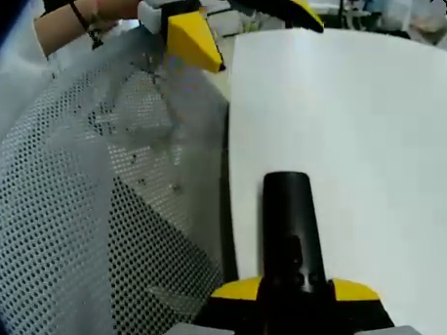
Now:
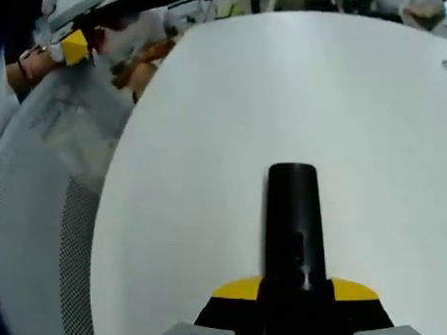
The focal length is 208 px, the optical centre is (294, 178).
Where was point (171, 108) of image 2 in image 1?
[288, 105]
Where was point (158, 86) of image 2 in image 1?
[249, 84]
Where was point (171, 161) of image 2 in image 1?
[328, 152]
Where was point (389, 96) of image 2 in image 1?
out of view
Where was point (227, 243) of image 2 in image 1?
[417, 215]
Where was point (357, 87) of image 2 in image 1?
[432, 103]
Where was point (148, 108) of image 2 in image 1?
[254, 103]
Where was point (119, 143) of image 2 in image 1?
[230, 133]
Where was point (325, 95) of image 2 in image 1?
[417, 108]
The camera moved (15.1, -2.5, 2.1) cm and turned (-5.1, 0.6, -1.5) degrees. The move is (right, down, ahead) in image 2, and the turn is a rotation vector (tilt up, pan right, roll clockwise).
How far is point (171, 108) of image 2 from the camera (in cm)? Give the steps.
In image 1: (288, 105)
Lens distortion: too large to triangulate
Depth by eye ≈ 22.1 cm
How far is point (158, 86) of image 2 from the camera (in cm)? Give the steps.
In image 1: (249, 84)
Lens distortion: too large to triangulate
Depth by eye ≈ 25.8 cm
